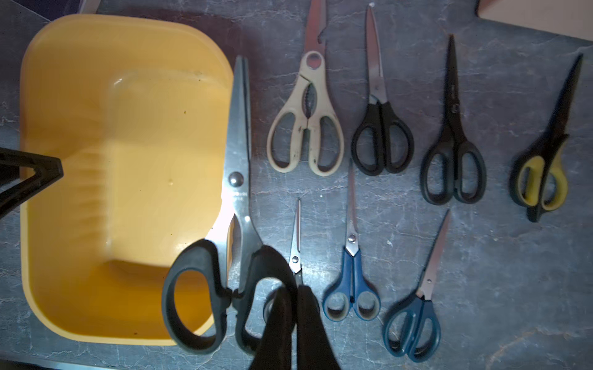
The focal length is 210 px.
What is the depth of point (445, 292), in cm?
25.1
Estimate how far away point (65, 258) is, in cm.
19.0
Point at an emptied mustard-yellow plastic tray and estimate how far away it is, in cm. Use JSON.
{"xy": [122, 179], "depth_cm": 22.5}
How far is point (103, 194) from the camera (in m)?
0.22
